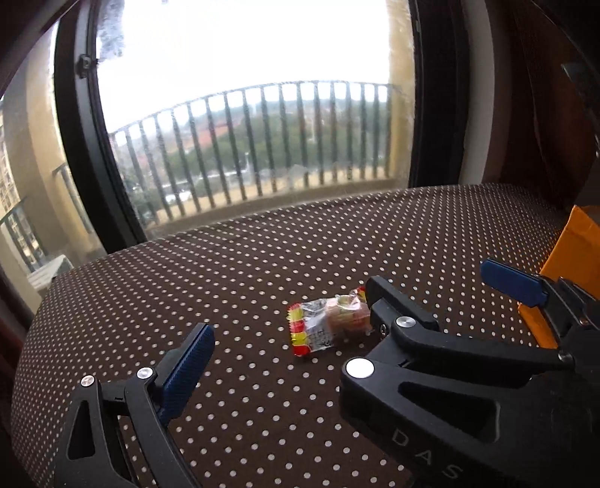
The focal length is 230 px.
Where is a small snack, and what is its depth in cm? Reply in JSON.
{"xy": [319, 322], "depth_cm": 17.6}
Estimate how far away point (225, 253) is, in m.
0.280
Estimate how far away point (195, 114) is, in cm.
34.0
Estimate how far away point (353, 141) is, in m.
0.465
